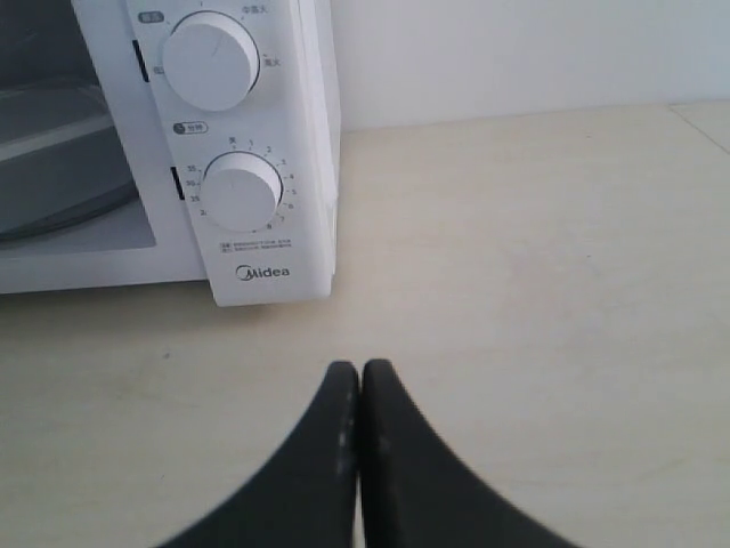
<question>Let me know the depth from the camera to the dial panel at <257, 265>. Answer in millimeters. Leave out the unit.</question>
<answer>371</answer>
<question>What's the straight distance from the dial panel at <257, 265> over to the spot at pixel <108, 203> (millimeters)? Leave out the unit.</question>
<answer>159</answer>
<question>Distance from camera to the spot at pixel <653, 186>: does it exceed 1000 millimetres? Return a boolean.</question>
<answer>false</answer>
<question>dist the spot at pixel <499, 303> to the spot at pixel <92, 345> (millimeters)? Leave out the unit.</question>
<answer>288</answer>
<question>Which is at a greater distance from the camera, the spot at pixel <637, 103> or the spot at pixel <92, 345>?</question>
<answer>spot at pixel <637, 103></answer>
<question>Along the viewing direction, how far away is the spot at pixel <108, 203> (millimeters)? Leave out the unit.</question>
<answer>447</answer>
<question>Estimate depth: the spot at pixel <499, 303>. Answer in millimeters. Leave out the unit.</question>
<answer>398</answer>
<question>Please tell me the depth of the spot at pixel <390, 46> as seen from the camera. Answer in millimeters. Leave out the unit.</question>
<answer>615</answer>
